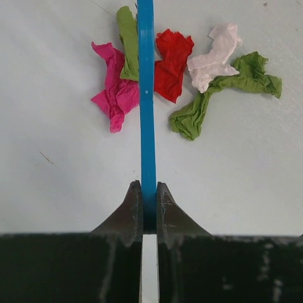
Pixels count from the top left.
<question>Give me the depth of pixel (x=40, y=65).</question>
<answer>12.8 in.</answer>
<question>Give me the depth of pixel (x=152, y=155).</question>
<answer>5.1 in.</answer>
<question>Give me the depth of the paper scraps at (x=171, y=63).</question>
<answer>11.6 in.</answer>
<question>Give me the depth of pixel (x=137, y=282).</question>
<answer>2.5 in.</answer>
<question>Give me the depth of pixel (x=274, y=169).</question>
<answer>12.3 in.</answer>
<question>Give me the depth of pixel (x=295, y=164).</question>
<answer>12.2 in.</answer>
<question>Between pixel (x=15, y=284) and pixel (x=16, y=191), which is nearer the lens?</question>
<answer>Pixel (x=15, y=284).</answer>
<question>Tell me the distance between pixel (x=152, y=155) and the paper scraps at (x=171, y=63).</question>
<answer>7.9 in.</answer>
